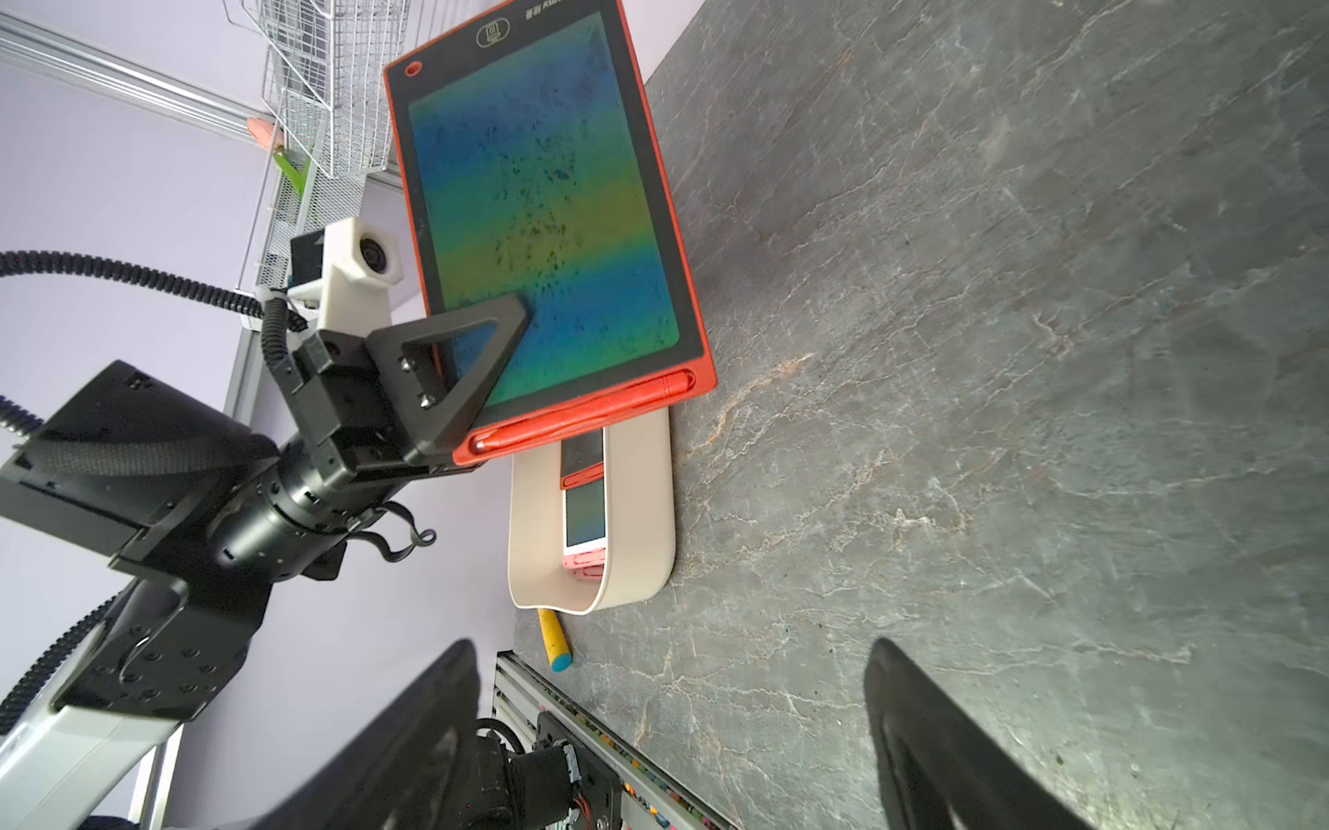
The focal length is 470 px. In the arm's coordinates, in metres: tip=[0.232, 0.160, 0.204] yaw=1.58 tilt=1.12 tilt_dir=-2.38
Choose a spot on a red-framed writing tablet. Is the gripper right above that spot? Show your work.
Red-framed writing tablet: at (538, 203)
Where the gripper would land: (1042, 599)
Offset right in the image: about -0.113 m
Offset up in the image: about 0.171 m
Image right, in the arm's axes = (cos(yaw), sin(yaw)) = (cos(1.58), sin(1.58)) = (-0.009, 1.000)
Image up, in the arm's axes = (-sin(yaw), cos(yaw)) = (-1.000, -0.009)
Move = offset right * image right + offset up * image up = -0.113 * (-0.009, 1.000) + 0.171 * (-1.000, -0.009) = (-0.170, -0.115) m
Goal = tip + move = (0.232, 0.160) + (-0.170, -0.115) = (0.062, 0.045) m
Length of the move = sqrt((-0.170)^2 + (-0.115)^2) = 0.205 m
Lined up (within 0.02 m)? 0.205 >= 0.02, so no
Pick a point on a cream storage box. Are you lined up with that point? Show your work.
Cream storage box: at (639, 517)
Where the gripper would land: (1042, 599)
Offset right in the image: about -0.262 m
Offset up in the image: about 0.037 m
Image right, in the arm's axes = (cos(yaw), sin(yaw)) = (cos(1.58), sin(1.58)) = (-0.009, 1.000)
Image up, in the arm's axes = (-sin(yaw), cos(yaw)) = (-1.000, -0.009)
Move = offset right * image right + offset up * image up = -0.262 * (-0.009, 1.000) + 0.037 * (-1.000, -0.009) = (-0.035, -0.262) m
Goal = tip + move = (0.232, 0.160) + (-0.035, -0.262) = (0.197, -0.102) m
Length of the move = sqrt((-0.035)^2 + (-0.262)^2) = 0.264 m
Lined up (within 0.02 m)? 0.264 >= 0.02, so no
